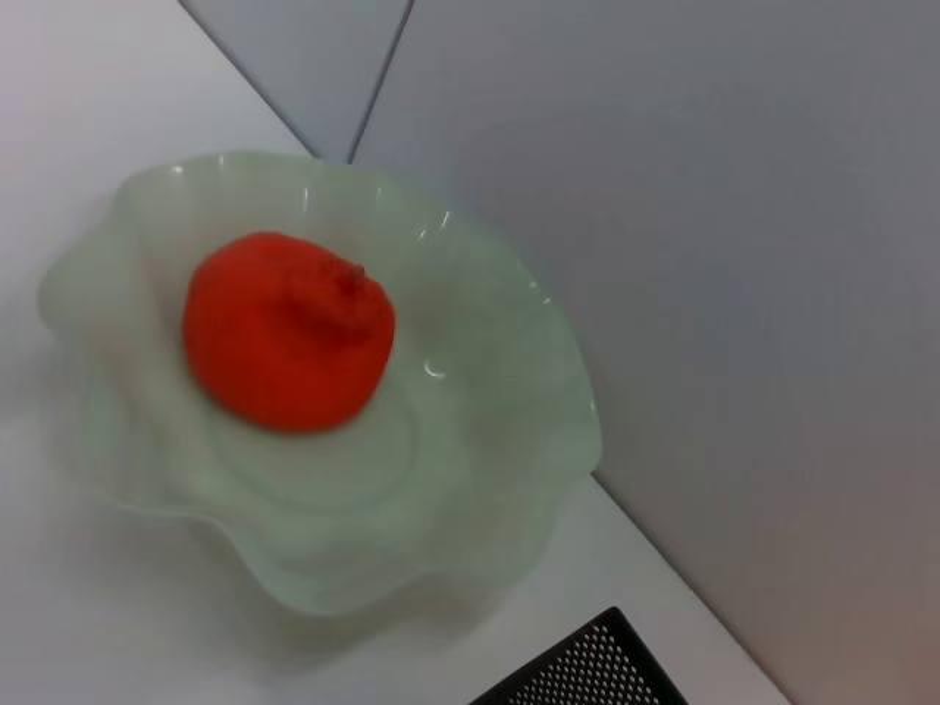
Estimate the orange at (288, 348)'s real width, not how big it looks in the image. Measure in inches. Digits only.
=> 3
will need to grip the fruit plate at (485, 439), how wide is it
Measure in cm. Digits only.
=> 21
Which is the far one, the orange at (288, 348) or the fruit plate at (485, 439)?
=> fruit plate
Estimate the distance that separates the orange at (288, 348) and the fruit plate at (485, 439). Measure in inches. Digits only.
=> 4
